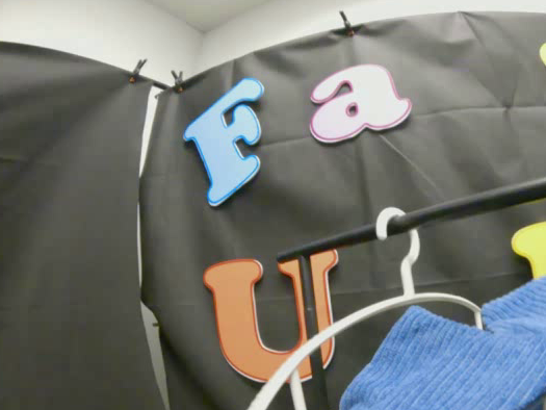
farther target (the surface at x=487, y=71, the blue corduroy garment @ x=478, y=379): The surface at x=487, y=71
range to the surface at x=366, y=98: 68.2 centimeters
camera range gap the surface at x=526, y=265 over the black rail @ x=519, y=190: 25.9 centimeters
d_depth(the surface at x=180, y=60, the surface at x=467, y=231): 118.5 centimeters
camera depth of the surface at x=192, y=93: 94.3 centimeters
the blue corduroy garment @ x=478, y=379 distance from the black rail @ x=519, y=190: 17.1 centimeters
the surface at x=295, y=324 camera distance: 58.7 centimeters
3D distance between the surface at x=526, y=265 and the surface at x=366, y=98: 51.0 centimeters
